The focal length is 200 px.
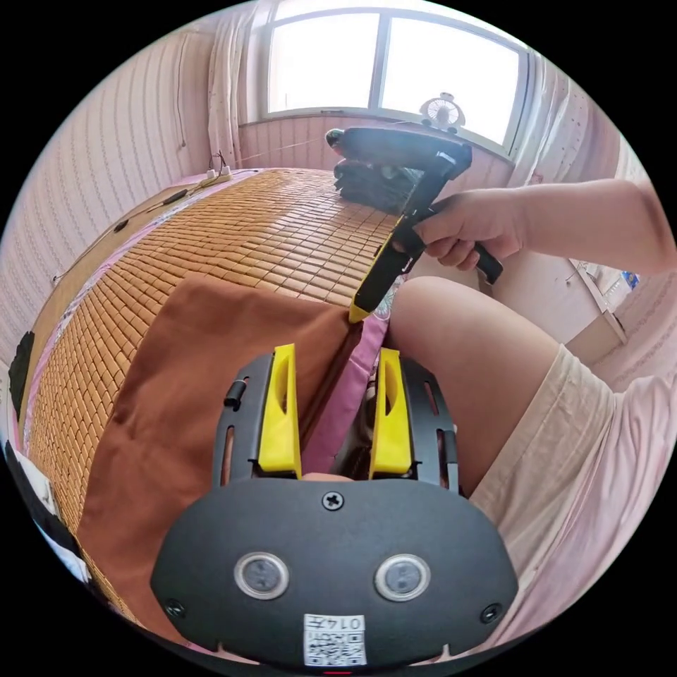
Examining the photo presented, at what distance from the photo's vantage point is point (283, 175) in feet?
2.358

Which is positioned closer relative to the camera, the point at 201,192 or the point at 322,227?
the point at 322,227

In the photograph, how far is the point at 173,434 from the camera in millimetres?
151

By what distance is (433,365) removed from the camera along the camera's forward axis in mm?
226

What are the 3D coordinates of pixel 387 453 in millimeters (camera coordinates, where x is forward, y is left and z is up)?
(64, -17, -39)

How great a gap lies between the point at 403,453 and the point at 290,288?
0.949 ft

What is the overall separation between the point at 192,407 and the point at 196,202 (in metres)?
0.896

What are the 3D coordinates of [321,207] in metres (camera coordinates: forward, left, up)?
(0.484, 0.052, 0.389)

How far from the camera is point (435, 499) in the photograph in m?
0.044

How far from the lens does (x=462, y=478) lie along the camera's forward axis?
0.525ft

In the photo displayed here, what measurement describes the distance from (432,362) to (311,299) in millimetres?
191

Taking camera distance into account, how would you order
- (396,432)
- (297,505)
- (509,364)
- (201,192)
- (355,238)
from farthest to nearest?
(201,192)
(355,238)
(509,364)
(396,432)
(297,505)

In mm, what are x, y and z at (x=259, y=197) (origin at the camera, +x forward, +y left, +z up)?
(542, 279, 509)

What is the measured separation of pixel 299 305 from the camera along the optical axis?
9.17 inches

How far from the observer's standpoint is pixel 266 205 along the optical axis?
1.638ft

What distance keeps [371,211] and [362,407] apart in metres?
0.523

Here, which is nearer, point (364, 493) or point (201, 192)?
point (364, 493)

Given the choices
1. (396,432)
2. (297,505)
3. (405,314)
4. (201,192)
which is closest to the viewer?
(297,505)

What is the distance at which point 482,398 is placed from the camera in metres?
0.159

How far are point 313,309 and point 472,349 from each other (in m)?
0.184

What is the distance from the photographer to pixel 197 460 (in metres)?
0.143

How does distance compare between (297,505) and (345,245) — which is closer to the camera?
(297,505)
